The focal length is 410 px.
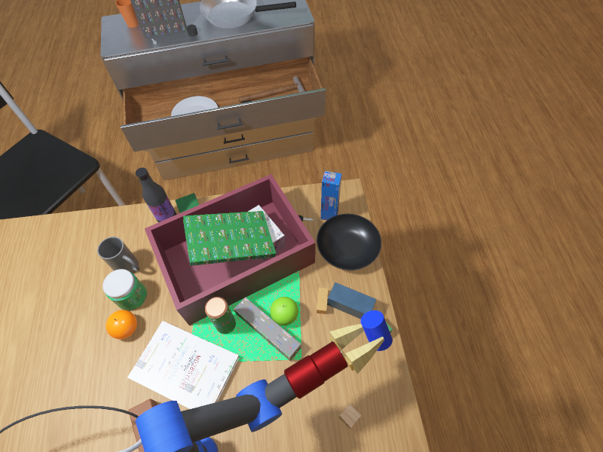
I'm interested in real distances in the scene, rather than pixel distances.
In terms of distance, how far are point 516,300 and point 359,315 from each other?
118.0 cm

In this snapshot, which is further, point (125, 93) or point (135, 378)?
point (125, 93)

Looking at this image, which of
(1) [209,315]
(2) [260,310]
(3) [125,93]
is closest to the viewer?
(1) [209,315]

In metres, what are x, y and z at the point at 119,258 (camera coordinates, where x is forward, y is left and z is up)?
(1.076, 0.480, -0.086)

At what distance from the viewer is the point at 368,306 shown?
104.0cm

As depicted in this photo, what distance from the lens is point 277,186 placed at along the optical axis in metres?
1.158

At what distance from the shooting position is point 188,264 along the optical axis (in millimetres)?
1166

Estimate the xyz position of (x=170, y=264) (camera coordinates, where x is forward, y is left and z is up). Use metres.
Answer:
(1.168, 0.375, -0.109)

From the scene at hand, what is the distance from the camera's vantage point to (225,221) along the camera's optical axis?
1.101m

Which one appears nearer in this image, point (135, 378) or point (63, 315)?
point (135, 378)

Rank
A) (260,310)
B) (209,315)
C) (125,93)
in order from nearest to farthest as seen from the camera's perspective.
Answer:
(209,315), (260,310), (125,93)

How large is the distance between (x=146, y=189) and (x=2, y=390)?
60.2 cm

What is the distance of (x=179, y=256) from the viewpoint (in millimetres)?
1180

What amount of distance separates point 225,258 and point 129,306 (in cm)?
29.6

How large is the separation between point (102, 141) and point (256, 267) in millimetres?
1889

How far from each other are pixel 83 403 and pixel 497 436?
148.1 centimetres

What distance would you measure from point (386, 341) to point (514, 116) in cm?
221.1

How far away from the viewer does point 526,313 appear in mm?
1844

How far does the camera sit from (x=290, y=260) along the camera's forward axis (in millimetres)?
1070

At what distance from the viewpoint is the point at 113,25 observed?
5.645ft

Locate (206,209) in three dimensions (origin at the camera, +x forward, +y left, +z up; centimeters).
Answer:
(114.2, 26.5, 4.5)

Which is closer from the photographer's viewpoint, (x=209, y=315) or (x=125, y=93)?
(x=209, y=315)

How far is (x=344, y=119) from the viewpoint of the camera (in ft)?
8.203
